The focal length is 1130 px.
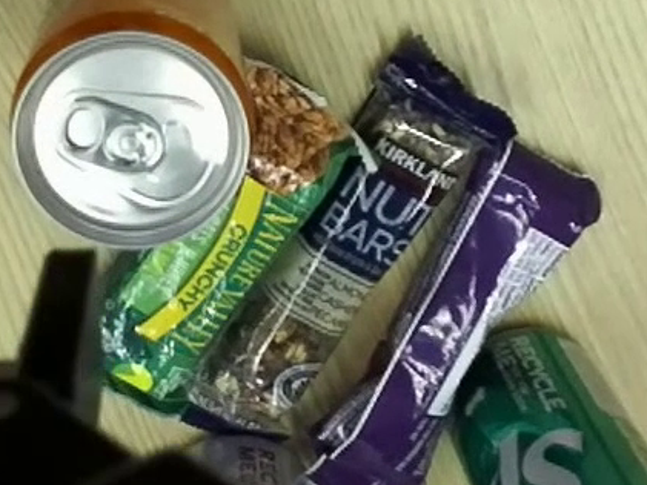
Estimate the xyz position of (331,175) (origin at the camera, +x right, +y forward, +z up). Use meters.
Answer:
(0.002, 0.349, 0.021)

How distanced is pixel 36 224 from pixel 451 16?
151 mm

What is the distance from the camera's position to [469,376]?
398mm

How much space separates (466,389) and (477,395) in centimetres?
1.0

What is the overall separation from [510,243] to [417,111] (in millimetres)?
53

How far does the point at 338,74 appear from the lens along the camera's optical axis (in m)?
0.357

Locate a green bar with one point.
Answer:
[203, 296]

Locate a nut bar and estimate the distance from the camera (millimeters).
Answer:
[351, 249], 363 millimeters

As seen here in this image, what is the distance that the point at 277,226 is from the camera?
1.145ft

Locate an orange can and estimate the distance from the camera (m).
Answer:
(132, 134), 0.248 m

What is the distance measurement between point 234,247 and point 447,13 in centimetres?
9.8

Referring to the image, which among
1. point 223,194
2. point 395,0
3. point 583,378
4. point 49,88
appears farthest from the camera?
point 583,378

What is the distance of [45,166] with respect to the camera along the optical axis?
0.249m

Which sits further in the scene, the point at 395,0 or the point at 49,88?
the point at 395,0

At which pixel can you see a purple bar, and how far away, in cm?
(449, 343), 37.2 cm

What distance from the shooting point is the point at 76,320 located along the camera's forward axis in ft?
0.439

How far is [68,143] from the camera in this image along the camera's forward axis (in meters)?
0.247

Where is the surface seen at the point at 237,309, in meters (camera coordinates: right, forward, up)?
(-0.029, 0.379, -0.022)

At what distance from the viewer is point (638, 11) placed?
0.359 meters

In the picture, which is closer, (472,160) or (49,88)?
(49,88)

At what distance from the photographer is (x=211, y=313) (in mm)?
359
